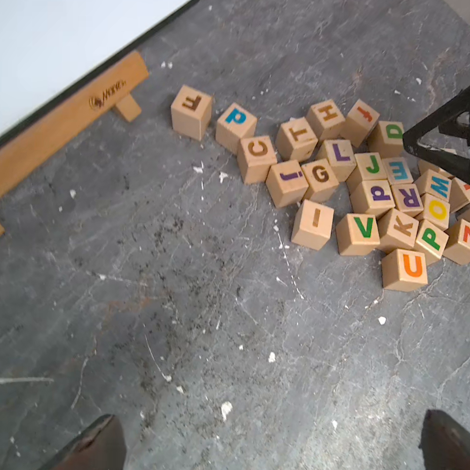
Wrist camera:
[request] left/right + up/down from the tool axis to the wooden stand at pixel [26, 152]
I need it in cm. Leave out the unit. Positive means right and down.
[reply] -17.5, -4.8
[request] Advance the TCP 40 cm along its approach direction: would it remain short of the wooden stand at pixel [26, 152]? (yes/no)
[reply] no
